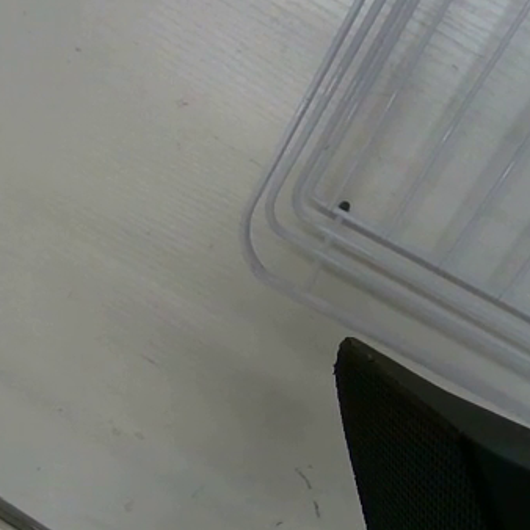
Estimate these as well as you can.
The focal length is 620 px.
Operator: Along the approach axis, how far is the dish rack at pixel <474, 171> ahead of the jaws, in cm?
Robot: Around 14.7 centimeters.
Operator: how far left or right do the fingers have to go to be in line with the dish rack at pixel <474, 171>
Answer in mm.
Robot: 147 millimeters to the right.
